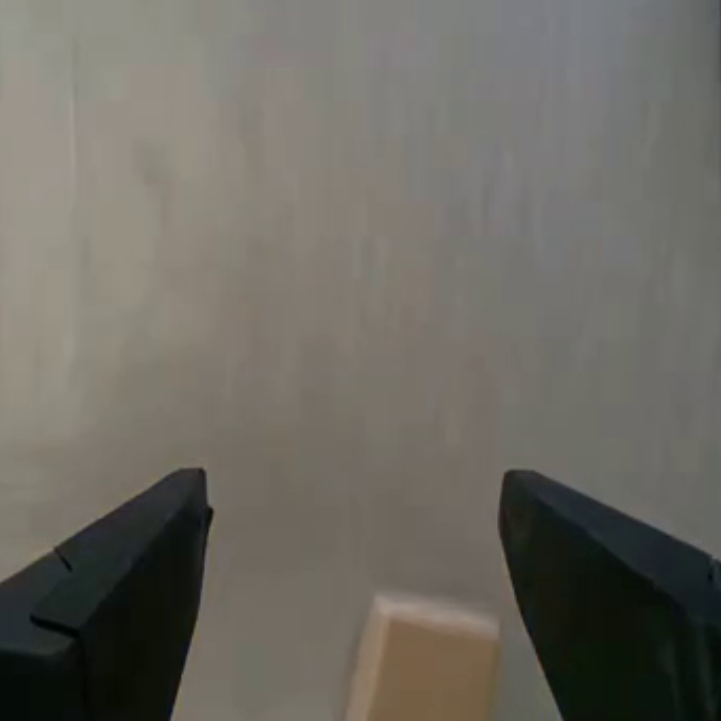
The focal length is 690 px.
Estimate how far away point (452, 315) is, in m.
0.171
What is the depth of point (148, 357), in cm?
15.9
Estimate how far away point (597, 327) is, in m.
0.177
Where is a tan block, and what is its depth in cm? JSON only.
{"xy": [420, 679], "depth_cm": 15.2}
